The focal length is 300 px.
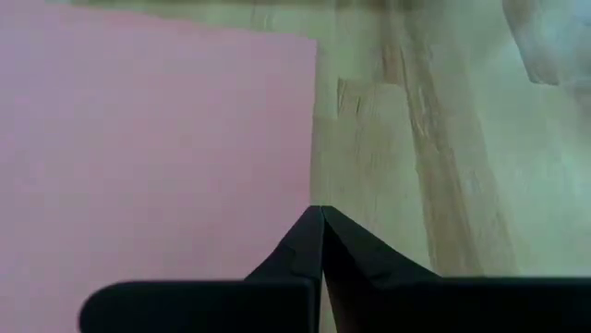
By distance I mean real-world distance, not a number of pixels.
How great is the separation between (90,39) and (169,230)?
0.133 m

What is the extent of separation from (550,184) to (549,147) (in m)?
0.026

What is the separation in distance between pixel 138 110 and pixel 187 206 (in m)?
0.063

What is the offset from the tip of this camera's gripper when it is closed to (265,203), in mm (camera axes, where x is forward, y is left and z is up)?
(37, 26, 2)

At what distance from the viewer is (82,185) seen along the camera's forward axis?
5.54 inches

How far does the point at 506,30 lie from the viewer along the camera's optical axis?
0.225m

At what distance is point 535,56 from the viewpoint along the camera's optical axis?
0.215 meters

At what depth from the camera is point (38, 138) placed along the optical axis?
14.9 centimetres

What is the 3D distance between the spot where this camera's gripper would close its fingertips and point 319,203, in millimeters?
40

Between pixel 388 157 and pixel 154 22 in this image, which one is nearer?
pixel 388 157

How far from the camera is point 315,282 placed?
0.188 feet

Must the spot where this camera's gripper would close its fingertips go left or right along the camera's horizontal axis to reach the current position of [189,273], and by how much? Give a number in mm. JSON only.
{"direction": "left", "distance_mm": 57}

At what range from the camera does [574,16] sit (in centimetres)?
24.1

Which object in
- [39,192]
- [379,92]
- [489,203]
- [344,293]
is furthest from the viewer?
[379,92]

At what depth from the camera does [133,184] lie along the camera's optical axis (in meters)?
0.144

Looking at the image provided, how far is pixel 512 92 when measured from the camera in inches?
7.74

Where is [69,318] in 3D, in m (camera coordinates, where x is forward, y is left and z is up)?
(0.118, 0.091, -0.059)

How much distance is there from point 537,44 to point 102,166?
0.983ft

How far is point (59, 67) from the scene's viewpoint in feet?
0.550

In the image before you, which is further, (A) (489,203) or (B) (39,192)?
(A) (489,203)

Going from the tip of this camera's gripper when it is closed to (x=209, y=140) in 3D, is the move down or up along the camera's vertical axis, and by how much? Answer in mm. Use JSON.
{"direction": "up", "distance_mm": 34}

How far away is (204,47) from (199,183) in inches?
3.60

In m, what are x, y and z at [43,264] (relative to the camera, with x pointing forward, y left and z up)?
(0.125, 0.107, -0.040)

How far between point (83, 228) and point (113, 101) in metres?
0.070

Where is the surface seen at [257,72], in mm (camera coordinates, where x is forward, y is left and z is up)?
(182, 25, 59)

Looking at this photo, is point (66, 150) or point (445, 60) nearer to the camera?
point (66, 150)

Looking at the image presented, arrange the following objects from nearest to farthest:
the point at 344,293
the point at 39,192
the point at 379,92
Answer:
the point at 344,293, the point at 39,192, the point at 379,92
